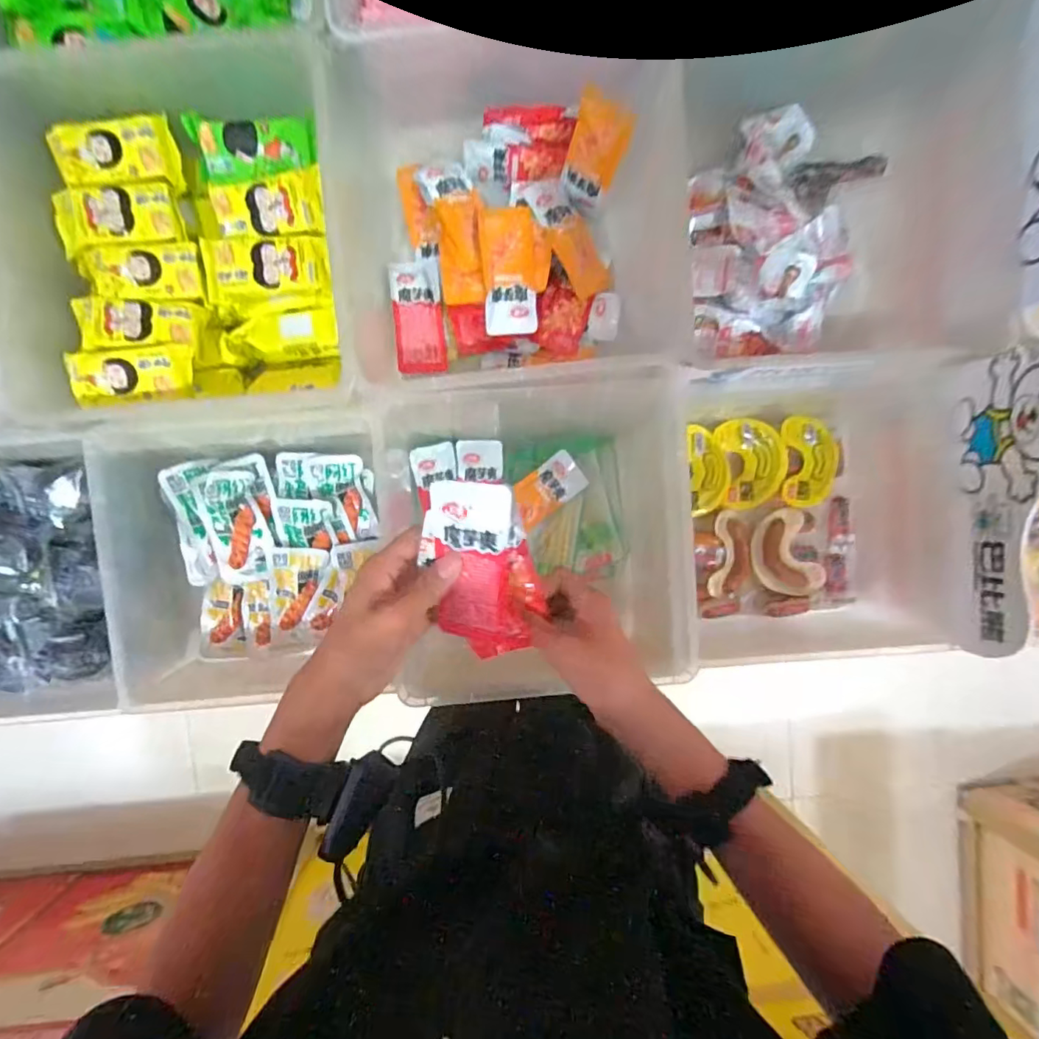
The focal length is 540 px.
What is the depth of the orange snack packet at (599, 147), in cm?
50.3
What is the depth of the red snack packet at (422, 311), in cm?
57.0
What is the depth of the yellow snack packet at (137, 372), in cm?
48.5
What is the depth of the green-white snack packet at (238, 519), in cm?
62.8
